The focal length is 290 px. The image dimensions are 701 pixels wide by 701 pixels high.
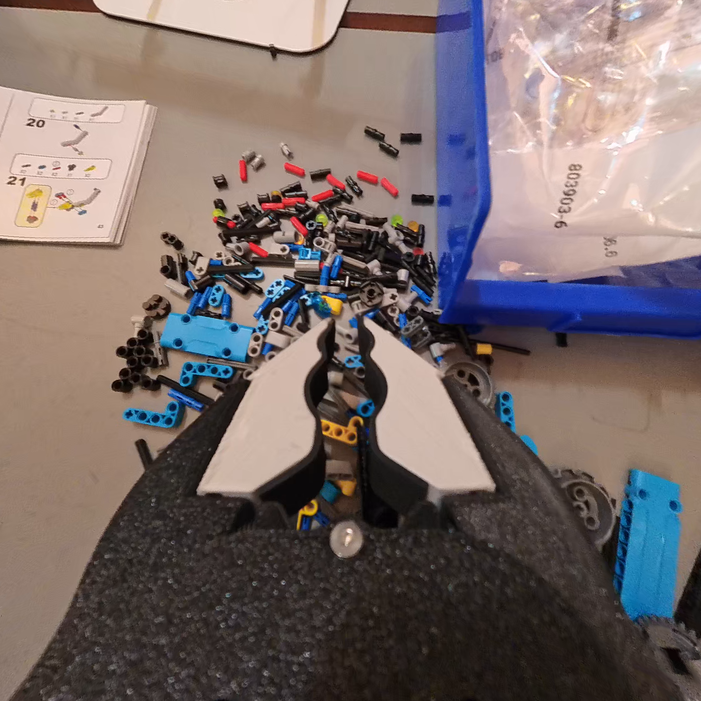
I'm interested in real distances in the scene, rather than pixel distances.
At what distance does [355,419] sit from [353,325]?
6.0cm

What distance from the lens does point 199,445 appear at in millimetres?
73

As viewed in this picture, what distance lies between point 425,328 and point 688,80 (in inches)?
5.82

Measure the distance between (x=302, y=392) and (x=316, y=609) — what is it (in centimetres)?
5.3

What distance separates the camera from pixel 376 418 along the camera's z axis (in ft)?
0.264

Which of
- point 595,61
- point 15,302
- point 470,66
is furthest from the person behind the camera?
point 15,302

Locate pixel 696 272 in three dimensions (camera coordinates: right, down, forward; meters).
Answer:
(0.195, -0.044, 0.166)

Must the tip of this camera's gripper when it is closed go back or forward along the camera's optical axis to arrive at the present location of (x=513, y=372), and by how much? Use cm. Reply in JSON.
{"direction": "forward", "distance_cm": 3.3}

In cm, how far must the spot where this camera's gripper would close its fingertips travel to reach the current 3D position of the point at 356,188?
11.8

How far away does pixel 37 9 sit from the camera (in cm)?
26.7

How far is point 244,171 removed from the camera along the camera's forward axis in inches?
8.62

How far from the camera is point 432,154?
0.737 feet

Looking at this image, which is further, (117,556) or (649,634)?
(649,634)

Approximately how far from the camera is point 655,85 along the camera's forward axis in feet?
0.410

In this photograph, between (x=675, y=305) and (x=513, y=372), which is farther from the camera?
(x=513, y=372)

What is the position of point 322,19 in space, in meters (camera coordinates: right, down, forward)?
(-0.024, -0.285, 0.253)

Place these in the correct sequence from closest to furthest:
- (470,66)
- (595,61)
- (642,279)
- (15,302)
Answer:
(470,66) < (595,61) < (642,279) < (15,302)

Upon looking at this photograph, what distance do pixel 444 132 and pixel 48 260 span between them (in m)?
0.284

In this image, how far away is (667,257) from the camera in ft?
0.473

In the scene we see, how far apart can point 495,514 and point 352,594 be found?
0.032 metres

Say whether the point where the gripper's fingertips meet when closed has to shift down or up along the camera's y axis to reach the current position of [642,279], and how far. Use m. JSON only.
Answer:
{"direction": "up", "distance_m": 0.024}

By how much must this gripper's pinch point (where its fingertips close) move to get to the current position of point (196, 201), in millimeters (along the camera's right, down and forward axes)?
(-114, -95, 66)

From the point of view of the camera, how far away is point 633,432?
0.574 feet

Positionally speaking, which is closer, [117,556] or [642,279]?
[117,556]

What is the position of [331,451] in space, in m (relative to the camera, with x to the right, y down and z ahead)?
(-0.011, 0.060, 0.174)

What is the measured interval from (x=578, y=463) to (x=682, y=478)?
0.057 meters

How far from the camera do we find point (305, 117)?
0.235 metres
